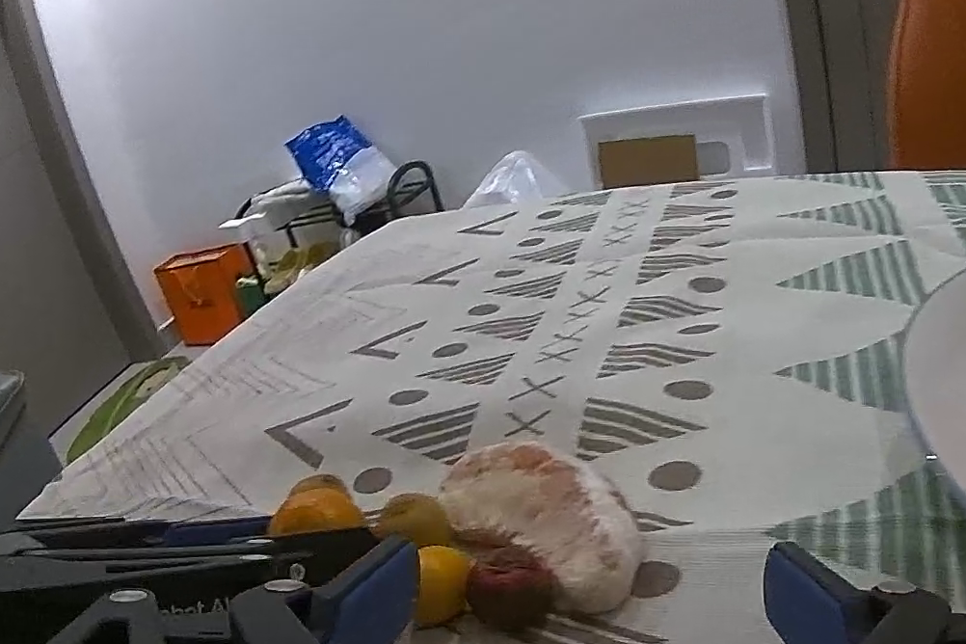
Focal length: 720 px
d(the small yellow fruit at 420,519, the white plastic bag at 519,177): 60 inches.
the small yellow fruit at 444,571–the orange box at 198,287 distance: 97 inches.
